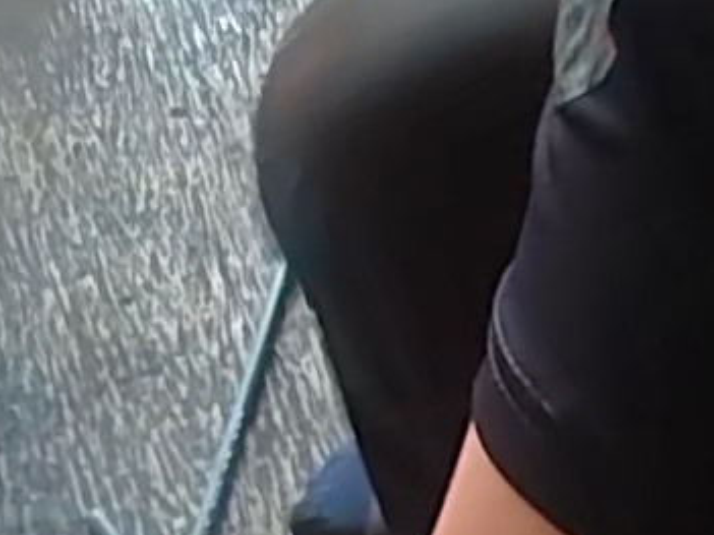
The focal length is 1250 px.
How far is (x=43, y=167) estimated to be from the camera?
102.6 centimetres

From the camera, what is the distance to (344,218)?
38.6cm

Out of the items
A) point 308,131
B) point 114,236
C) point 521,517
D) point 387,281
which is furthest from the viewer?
point 114,236

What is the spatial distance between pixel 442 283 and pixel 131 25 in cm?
79.5

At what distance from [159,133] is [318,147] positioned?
69.7 centimetres

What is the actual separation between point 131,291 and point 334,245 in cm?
55.4

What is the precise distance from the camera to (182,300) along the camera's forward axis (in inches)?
36.02

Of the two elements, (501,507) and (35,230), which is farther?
(35,230)

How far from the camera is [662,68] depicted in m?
0.209

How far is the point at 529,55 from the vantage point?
0.369 meters

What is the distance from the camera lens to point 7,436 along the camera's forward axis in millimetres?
834

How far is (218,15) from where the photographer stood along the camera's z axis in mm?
1144

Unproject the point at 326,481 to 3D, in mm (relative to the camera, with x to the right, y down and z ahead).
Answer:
(-19, 130, 759)

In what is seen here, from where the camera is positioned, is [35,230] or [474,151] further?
[35,230]

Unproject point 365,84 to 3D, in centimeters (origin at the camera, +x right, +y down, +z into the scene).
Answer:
(0.2, -5.3, 36.5)

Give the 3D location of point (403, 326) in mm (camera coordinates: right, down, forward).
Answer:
(16, 20, 426)

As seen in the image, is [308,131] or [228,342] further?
[228,342]

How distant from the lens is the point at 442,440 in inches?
18.13

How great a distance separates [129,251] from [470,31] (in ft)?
2.046

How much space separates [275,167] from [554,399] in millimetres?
159

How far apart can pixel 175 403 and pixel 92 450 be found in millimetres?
64

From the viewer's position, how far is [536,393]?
232mm

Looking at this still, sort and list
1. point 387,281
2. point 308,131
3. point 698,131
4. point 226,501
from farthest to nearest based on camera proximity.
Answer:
1. point 226,501
2. point 387,281
3. point 308,131
4. point 698,131
